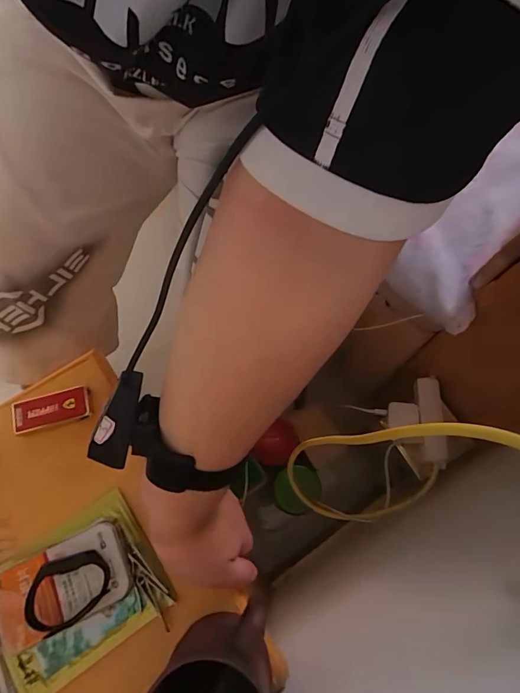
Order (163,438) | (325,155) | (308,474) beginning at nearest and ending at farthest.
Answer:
1. (325,155)
2. (163,438)
3. (308,474)

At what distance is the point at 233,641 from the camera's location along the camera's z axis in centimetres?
26.3

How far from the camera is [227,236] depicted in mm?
224

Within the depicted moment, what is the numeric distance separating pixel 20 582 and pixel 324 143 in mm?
407

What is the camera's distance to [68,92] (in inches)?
19.23

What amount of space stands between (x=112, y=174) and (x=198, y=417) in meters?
0.400

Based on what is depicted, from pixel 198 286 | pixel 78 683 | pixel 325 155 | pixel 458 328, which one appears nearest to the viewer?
pixel 325 155

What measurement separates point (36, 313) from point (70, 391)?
221 mm

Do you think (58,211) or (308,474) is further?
(308,474)

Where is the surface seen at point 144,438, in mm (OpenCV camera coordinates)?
(-86, 68, 299)

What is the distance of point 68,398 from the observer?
0.413m

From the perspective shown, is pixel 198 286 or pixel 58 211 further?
pixel 58 211

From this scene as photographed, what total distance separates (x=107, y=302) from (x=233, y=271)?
0.509 m

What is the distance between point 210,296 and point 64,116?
1.359 feet

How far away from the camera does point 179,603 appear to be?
360 millimetres

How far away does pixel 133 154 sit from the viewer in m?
0.520

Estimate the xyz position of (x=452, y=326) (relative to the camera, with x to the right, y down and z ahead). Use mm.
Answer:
(213, -22, 447)

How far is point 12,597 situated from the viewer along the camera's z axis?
339 mm

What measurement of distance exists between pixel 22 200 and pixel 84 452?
0.976ft

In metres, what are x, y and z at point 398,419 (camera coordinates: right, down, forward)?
(0.197, 0.105, 0.573)

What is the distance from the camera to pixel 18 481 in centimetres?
39.1

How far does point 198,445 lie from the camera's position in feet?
0.906

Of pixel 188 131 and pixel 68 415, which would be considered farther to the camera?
pixel 188 131
